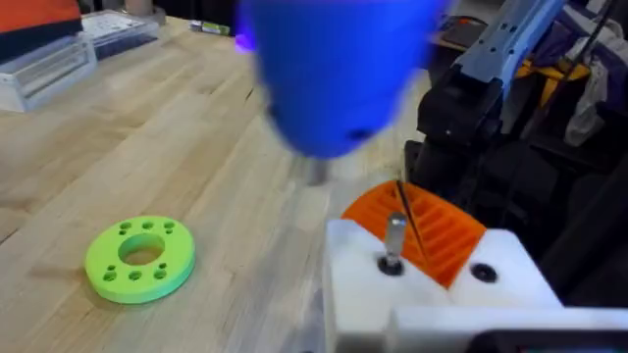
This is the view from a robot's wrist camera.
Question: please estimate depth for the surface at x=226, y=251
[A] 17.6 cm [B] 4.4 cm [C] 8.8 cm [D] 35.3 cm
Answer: [D]

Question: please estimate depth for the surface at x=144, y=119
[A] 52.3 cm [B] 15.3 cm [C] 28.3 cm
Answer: [A]

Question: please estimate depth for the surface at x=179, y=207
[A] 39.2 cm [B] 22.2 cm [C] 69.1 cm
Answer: [A]

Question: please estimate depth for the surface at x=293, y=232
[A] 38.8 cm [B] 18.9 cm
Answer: [A]

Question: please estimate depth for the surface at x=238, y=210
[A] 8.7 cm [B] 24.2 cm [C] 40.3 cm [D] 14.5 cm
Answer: [C]

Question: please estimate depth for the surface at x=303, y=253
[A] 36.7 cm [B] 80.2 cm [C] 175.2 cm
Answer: [A]

